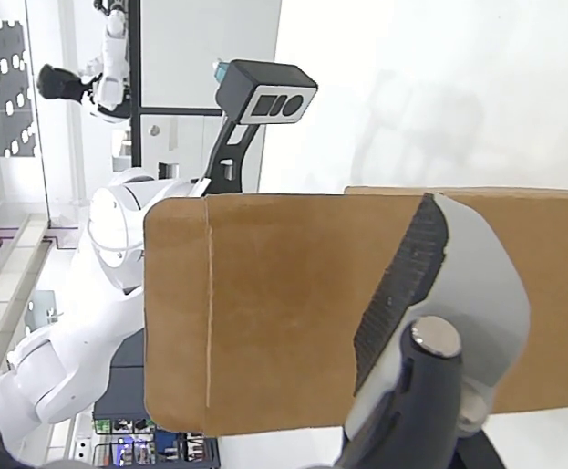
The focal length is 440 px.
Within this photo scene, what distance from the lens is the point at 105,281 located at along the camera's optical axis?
0.38 m

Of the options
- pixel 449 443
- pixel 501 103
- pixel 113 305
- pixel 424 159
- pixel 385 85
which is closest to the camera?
pixel 449 443

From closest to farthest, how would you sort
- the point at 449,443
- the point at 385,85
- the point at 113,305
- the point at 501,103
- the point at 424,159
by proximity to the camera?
the point at 449,443
the point at 501,103
the point at 424,159
the point at 385,85
the point at 113,305

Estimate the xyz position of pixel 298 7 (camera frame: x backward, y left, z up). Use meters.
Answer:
(-0.512, -0.015, 0.268)

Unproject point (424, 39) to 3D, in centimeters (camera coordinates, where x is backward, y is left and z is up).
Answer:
(-29.3, -8.9, 12.6)

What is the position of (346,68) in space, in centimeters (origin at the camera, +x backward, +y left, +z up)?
(-40.1, -5.4, 14.9)

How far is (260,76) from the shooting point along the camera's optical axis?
0.897ft

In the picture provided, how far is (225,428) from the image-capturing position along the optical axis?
0.14 m

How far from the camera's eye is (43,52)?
5.28 metres

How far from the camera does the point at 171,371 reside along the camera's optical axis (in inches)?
5.29

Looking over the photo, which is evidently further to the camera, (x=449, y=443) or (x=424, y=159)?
(x=424, y=159)

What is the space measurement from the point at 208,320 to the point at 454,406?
78mm

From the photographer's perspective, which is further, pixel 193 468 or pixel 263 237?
pixel 193 468

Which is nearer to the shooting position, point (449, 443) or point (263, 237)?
point (449, 443)

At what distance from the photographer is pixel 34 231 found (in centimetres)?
591.0

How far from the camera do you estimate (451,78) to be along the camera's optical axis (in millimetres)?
271

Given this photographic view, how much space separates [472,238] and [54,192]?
6637 mm

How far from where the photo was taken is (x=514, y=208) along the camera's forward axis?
16.4 cm

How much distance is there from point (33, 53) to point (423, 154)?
648.0 cm

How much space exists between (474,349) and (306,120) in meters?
0.43

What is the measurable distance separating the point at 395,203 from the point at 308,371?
0.199 ft

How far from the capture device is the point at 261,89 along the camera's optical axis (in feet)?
0.89

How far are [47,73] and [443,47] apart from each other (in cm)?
230.1
